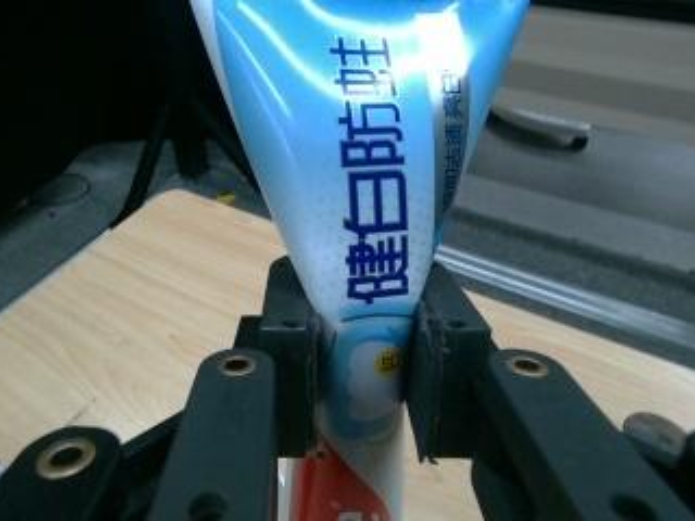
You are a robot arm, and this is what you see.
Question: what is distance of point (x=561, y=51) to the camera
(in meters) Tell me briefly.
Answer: The range from the camera to point (x=561, y=51) is 1.28 m.

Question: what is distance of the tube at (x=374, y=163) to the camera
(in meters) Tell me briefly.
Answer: The range from the camera to the tube at (x=374, y=163) is 0.08 m.

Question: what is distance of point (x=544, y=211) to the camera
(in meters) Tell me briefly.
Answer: The range from the camera to point (x=544, y=211) is 1.60 m.

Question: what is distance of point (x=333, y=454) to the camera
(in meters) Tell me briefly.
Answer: The range from the camera to point (x=333, y=454) is 0.09 m.

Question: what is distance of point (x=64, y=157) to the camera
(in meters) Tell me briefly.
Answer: The range from the camera to point (x=64, y=157) is 1.43 m.

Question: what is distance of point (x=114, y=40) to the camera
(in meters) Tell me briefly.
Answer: The range from the camera to point (x=114, y=40) is 1.40 m.

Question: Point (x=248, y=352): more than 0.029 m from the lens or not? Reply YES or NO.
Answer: YES.

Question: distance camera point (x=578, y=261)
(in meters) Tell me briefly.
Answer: Along the camera's viewing axis, point (x=578, y=261) is 1.43 m out.

